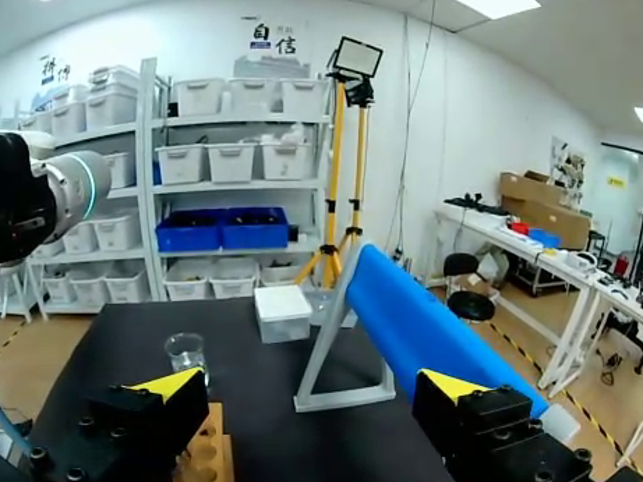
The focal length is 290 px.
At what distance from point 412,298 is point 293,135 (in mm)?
1492

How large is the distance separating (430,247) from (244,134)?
2.000m

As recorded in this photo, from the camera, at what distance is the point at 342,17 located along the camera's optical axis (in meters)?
2.017

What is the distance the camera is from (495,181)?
288.5 cm

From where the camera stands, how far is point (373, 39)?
214.2 centimetres

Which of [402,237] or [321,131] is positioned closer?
[321,131]

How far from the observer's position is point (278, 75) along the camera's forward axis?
2.059 metres

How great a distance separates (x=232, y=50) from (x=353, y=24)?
1.060m

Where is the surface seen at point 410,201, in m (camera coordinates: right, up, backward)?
(0.834, 0.382, -2.663)

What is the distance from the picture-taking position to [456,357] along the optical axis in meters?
0.160

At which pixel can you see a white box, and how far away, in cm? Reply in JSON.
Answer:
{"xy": [282, 312], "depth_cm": 56.5}

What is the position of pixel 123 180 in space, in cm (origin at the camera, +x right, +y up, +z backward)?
(-126.6, 42.5, -156.4)

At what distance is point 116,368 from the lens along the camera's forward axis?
425 millimetres

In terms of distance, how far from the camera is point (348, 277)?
342mm

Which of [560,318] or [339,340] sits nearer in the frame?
[339,340]

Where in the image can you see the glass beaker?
(186, 353)

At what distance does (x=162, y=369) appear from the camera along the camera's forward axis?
1.471 feet

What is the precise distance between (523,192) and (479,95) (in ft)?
3.708

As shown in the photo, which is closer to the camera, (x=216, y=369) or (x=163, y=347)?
(x=216, y=369)
